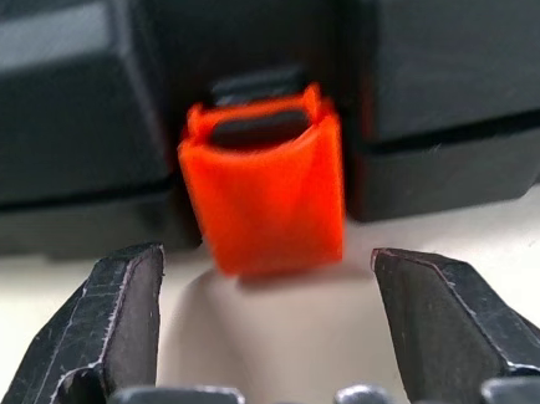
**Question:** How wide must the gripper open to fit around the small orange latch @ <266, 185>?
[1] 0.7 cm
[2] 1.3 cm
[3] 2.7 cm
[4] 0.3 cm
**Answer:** 3

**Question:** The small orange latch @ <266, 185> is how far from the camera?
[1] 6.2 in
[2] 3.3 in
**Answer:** 2

